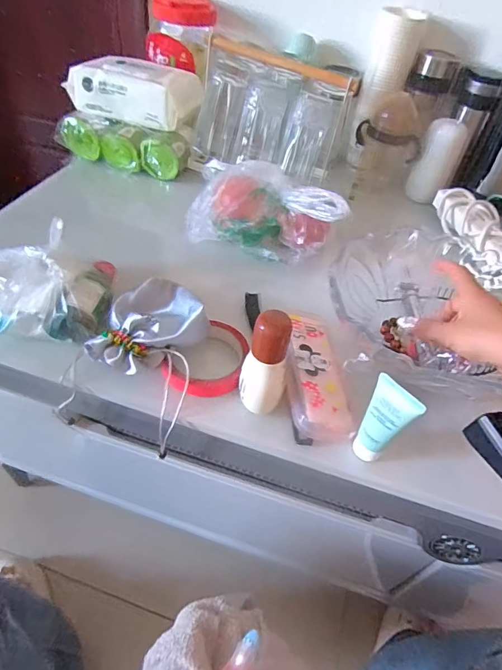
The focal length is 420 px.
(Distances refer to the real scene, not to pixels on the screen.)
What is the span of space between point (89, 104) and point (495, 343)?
71.6 centimetres

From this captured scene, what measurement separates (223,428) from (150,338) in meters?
0.120

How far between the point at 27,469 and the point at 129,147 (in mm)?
618

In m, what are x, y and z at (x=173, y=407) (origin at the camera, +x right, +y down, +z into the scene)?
(-0.079, 0.074, 0.425)

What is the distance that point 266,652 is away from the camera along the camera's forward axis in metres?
0.283

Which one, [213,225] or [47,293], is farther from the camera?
[213,225]

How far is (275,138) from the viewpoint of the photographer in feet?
2.173

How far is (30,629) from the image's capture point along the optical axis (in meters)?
0.518

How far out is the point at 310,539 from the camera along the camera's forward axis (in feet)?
2.736

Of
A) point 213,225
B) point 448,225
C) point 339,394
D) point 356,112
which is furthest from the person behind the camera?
point 356,112

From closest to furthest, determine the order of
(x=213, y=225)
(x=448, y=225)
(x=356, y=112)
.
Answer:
(x=213, y=225), (x=448, y=225), (x=356, y=112)

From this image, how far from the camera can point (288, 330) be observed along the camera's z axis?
0.360m

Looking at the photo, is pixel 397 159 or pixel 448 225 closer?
pixel 448 225

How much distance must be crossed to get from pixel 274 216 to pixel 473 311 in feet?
0.996

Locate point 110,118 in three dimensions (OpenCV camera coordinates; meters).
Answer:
(-0.234, -0.363, 0.699)

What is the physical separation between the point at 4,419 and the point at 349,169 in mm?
758

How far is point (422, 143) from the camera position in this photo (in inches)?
29.36

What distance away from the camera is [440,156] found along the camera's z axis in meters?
0.705

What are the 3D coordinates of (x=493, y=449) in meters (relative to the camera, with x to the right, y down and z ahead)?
(0.185, 0.088, 0.318)

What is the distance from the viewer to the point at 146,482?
34.08 inches

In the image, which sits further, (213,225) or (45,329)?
(213,225)

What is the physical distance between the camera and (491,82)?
2.218ft

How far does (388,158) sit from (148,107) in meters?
0.435
